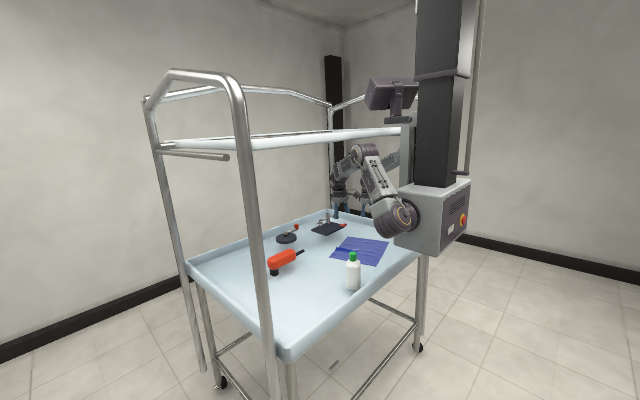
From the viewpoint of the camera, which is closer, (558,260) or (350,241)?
(350,241)

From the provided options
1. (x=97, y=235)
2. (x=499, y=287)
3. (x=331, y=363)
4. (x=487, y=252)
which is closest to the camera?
(x=331, y=363)

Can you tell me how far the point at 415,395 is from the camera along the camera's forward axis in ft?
4.43

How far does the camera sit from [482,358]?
1.54 meters

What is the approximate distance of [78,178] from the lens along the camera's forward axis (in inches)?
73.67

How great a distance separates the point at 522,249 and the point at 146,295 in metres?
3.49

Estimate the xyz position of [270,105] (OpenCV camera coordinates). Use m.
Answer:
(-0.544, -1.039, 2.899)

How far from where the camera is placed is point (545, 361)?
4.919 ft

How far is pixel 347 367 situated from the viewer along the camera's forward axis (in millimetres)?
1528

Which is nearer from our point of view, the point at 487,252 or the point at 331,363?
the point at 331,363

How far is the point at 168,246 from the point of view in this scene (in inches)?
93.21

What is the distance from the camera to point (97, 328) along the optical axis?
1.95 meters

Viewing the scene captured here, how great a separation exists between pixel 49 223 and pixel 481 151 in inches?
145.38

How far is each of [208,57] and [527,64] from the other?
283.2 cm

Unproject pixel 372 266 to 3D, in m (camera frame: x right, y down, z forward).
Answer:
(0.236, 0.299, 1.186)

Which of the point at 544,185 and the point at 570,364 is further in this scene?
the point at 544,185

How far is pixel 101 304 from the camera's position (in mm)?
2078

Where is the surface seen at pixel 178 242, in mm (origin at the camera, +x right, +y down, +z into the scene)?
(-618, 186, 1151)

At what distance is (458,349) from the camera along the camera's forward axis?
63.31 inches

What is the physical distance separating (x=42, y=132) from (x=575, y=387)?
3.43m

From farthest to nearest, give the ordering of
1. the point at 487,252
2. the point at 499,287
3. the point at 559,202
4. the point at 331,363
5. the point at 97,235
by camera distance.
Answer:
1. the point at 487,252
2. the point at 559,202
3. the point at 499,287
4. the point at 97,235
5. the point at 331,363

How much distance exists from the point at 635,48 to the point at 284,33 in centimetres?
293.3

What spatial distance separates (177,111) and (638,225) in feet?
12.67
